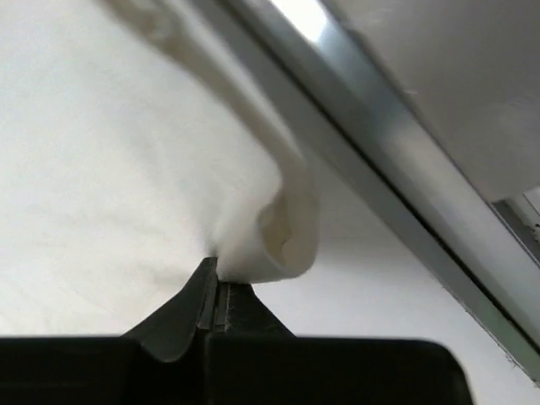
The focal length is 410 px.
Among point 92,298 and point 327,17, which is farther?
point 92,298

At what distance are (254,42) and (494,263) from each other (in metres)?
0.108

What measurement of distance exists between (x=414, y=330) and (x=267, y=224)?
6.9 cm

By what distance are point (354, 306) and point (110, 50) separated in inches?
4.93

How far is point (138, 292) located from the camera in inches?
7.94

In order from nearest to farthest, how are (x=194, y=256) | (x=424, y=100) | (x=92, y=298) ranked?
(x=424, y=100), (x=194, y=256), (x=92, y=298)

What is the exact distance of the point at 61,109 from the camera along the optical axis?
147 millimetres

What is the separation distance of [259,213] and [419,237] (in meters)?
0.054

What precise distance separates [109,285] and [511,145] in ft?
0.605

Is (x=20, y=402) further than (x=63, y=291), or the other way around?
(x=63, y=291)

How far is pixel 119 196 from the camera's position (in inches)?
6.57

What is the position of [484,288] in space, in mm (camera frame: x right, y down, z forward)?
(78, 31, 153)

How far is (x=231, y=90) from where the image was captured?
4.90 inches

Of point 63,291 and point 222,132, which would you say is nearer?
point 222,132

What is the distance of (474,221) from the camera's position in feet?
0.447

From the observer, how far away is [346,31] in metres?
0.107

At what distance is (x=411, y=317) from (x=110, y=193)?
128mm

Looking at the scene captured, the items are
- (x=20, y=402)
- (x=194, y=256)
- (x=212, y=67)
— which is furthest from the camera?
(x=194, y=256)

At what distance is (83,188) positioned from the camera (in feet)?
0.555

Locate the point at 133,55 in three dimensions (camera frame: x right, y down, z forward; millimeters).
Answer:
(-43, -46, 126)

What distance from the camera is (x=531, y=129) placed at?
0.302 feet

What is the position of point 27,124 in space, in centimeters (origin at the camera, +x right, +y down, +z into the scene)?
(-9.5, -3.1, 15.5)

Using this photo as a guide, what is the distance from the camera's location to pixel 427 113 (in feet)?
0.317
